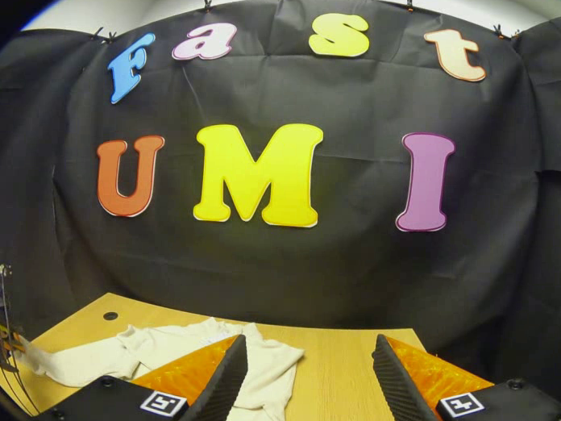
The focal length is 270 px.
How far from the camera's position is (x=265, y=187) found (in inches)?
27.30

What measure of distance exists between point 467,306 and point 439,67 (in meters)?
0.909

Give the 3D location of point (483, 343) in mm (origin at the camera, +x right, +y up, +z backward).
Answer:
(742, -545, -606)

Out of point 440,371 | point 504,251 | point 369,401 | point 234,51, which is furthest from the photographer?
point 234,51

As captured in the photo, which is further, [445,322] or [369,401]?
[445,322]

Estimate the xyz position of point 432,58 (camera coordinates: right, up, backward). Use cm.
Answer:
(47.4, 60.1, -60.5)

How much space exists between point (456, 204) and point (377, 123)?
1.138 ft

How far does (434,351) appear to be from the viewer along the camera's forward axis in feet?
2.156

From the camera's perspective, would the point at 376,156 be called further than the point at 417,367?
Yes

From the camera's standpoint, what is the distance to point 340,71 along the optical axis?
26.22 inches

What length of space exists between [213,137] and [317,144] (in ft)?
0.999

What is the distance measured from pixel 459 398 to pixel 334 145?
675 mm

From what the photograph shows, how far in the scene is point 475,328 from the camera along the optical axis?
61.4 centimetres

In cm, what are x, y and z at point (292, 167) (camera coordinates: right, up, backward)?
(2.9, 13.1, -67.8)

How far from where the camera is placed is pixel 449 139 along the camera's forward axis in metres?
0.604

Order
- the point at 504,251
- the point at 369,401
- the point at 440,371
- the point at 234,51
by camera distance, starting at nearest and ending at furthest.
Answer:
1. the point at 440,371
2. the point at 369,401
3. the point at 504,251
4. the point at 234,51

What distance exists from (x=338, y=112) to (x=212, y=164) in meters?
0.389

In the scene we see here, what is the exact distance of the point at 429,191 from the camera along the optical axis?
0.624 m

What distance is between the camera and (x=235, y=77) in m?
0.715

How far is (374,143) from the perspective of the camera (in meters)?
0.644

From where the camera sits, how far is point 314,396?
0.404 meters

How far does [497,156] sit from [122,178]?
3.989 ft

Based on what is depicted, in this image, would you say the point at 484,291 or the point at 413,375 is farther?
the point at 484,291
